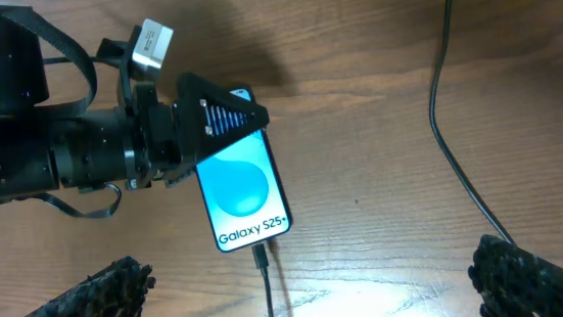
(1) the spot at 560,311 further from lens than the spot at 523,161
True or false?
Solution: false
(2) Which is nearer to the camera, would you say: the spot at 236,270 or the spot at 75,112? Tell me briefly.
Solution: The spot at 75,112, it seems.
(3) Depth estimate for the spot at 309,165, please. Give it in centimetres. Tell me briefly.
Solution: Roughly 33.5 centimeters.
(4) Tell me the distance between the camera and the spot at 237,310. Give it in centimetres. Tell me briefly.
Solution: About 35.4 centimeters.
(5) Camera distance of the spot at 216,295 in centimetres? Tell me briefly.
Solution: It's 36.3 centimeters away.
